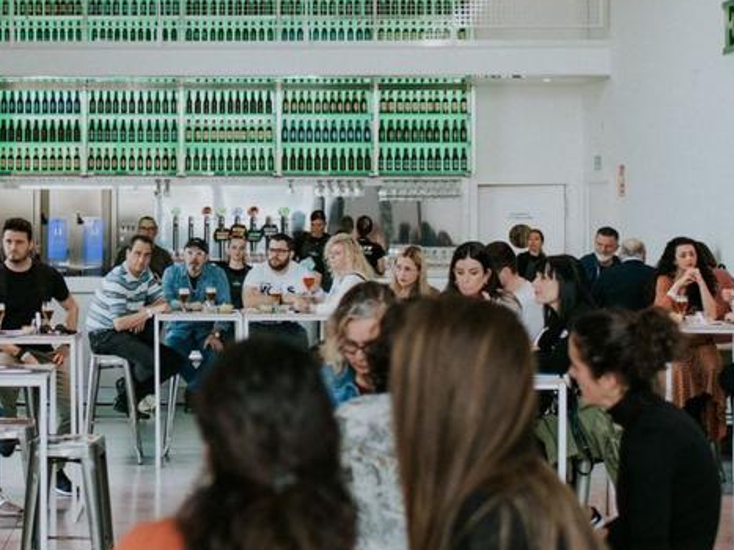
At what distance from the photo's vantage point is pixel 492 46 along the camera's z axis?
13337mm

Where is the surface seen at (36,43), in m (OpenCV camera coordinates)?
(-2.92, -2.06, 13.05)

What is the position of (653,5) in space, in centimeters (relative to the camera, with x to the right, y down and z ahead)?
(231, -218, 1228)

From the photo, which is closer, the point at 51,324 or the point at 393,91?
the point at 51,324

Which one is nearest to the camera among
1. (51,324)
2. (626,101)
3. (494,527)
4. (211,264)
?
(494,527)

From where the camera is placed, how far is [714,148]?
11.0 m

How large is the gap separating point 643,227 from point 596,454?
19.4 feet

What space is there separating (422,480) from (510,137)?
12.4 m

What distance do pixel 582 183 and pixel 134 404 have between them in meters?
6.42

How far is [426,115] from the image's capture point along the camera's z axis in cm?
1427

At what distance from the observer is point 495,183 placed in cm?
1442

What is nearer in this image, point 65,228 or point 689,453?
point 689,453

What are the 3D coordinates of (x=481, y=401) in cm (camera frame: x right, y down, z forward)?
(16, 18, 217)

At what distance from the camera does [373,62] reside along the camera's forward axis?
1333 centimetres

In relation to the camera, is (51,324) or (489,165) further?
(489,165)

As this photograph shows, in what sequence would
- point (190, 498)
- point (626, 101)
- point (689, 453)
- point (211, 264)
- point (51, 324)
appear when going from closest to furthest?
point (190, 498) → point (689, 453) → point (51, 324) → point (211, 264) → point (626, 101)

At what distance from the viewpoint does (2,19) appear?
13953 millimetres

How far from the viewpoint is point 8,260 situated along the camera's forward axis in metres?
8.41

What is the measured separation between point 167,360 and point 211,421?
25.9ft

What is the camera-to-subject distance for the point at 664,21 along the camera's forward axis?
11999 mm

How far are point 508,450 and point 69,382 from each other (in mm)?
6977

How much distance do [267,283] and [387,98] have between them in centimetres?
428

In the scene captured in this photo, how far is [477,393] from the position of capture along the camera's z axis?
217 centimetres
